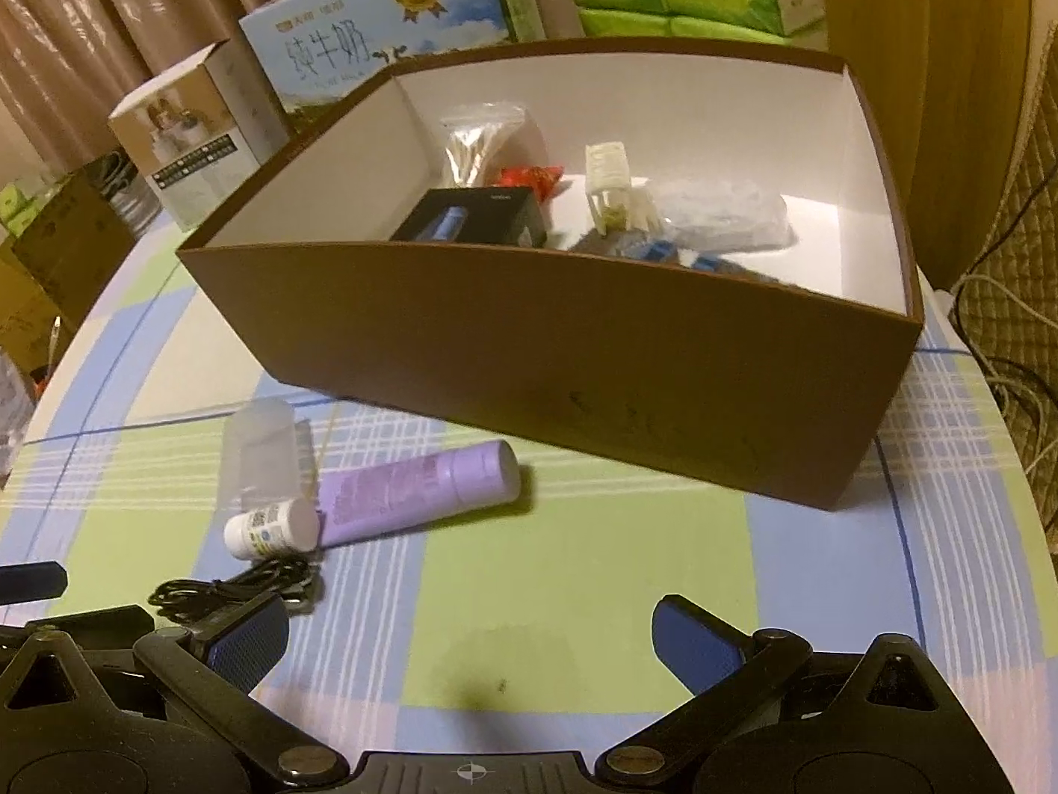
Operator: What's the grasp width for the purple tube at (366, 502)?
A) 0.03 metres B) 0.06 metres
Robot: A
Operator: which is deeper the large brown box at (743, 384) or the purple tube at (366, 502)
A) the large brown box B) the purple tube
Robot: B
